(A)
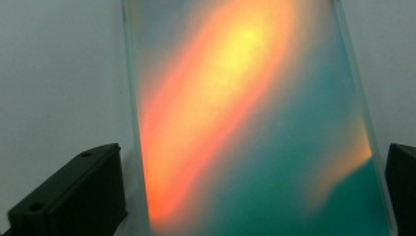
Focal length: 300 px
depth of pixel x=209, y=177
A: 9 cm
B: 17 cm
A
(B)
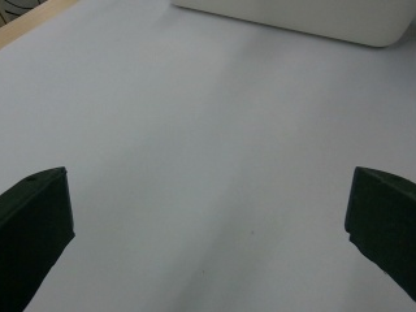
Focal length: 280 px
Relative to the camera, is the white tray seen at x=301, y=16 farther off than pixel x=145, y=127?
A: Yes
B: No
A
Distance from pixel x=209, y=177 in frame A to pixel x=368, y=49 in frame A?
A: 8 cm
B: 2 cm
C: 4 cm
A
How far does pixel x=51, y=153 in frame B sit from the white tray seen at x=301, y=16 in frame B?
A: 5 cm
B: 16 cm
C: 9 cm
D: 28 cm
D
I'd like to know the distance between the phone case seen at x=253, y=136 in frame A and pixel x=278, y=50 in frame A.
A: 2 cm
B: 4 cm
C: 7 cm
B
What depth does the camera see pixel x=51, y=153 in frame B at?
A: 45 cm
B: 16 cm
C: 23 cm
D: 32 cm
C
